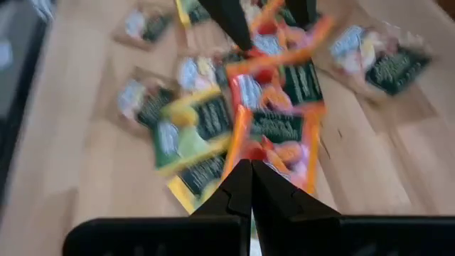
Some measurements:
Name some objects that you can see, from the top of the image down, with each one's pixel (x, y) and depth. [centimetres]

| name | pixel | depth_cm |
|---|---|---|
| brown snack packet | [145, 24] | 29.0 |
| brown snack packet | [376, 60] | 18.5 |
| brown snack packet | [194, 71] | 23.4 |
| orange snack packet | [292, 89] | 19.5 |
| brown snack packet | [139, 104] | 23.4 |
| yellow snack packet | [189, 129] | 20.5 |
| orange snack packet | [288, 144] | 17.7 |
| yellow snack packet | [195, 183] | 18.3 |

